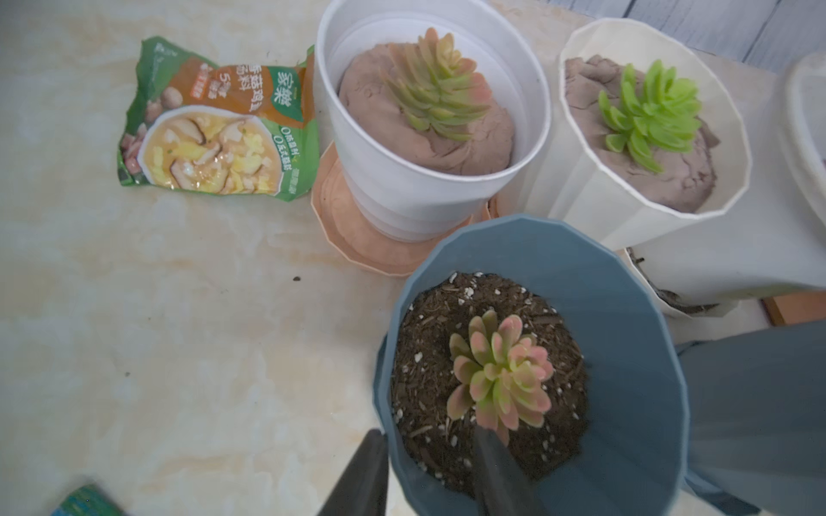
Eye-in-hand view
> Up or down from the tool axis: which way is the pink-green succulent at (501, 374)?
down
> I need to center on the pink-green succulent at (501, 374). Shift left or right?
right
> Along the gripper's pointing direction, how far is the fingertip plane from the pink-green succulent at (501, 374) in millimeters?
50mm
